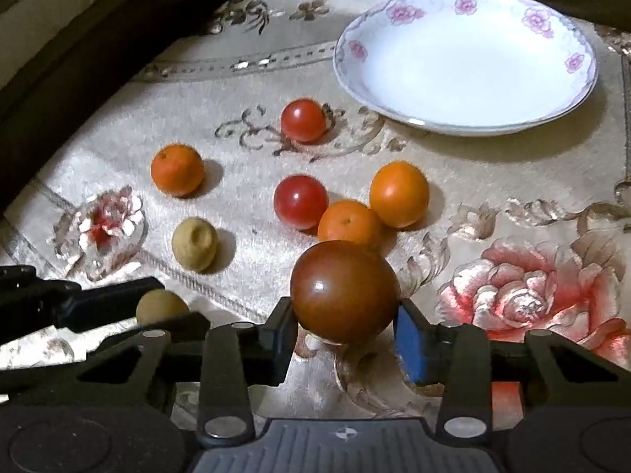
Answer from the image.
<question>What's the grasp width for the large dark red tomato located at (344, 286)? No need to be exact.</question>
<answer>4 cm.</answer>
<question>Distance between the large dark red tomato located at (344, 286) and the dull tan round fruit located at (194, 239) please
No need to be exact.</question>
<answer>11 cm.</answer>
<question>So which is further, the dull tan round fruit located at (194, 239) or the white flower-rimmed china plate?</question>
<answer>The white flower-rimmed china plate.</answer>
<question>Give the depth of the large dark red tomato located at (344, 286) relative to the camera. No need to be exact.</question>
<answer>13 cm.</answer>
